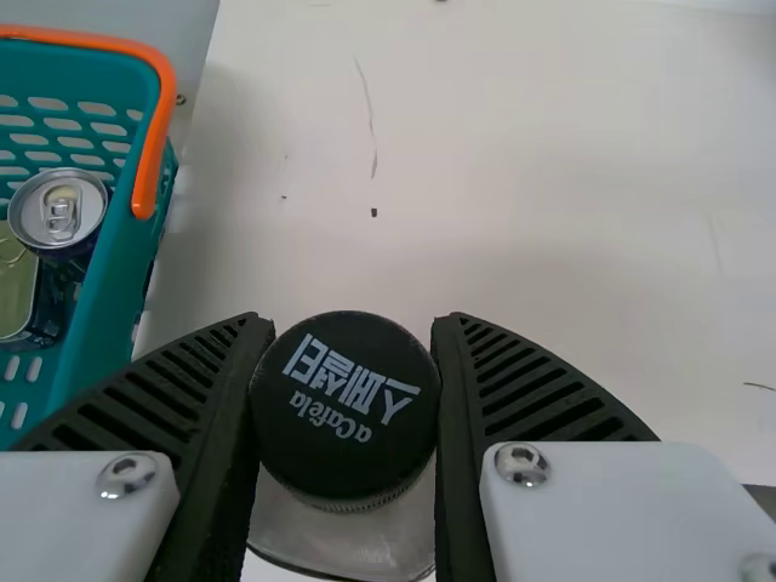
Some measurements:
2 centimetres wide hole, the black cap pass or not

No.

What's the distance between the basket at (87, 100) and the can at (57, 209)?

8.9 centimetres.

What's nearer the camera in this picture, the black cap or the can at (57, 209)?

The black cap.

